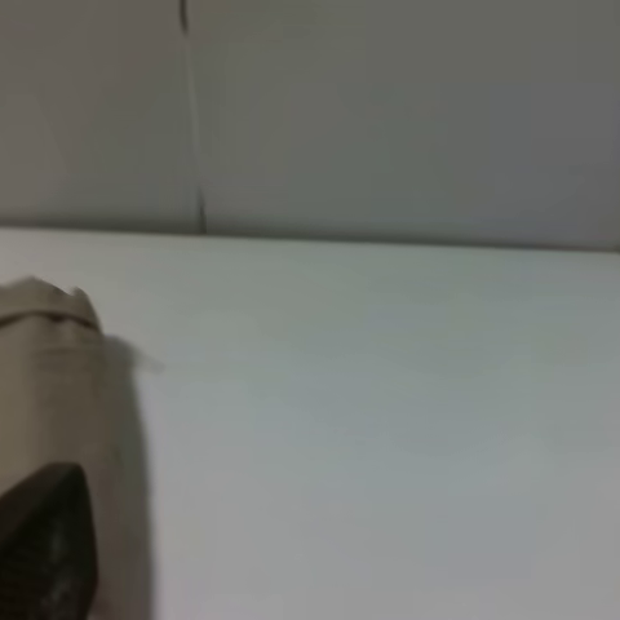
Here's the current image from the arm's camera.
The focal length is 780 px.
Prompt: How far forward of the tool tip is the jeans seen at <30, 389>, along the tool axis? [centimeters] Just the number.
Response: 32.7

Prompt: Side of the jeans seen at <30, 389> with respect to the end effector: left or right?
Response: left

